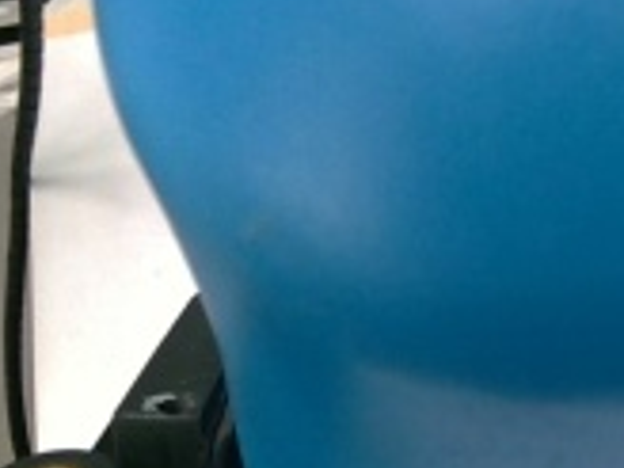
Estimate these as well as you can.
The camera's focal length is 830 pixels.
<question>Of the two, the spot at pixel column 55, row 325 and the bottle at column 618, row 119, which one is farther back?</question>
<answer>The spot at pixel column 55, row 325, by depth.</answer>
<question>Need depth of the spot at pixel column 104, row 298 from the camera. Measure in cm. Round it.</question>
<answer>The camera is 40 cm from the spot at pixel column 104, row 298.</answer>
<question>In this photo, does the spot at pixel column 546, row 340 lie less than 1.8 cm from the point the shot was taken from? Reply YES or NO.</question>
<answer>NO</answer>
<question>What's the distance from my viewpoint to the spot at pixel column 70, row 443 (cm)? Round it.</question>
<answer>34 cm.</answer>
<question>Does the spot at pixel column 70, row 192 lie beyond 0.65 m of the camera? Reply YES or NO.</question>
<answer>NO</answer>
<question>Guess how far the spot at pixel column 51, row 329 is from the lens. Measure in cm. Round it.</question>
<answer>The depth is 39 cm.</answer>
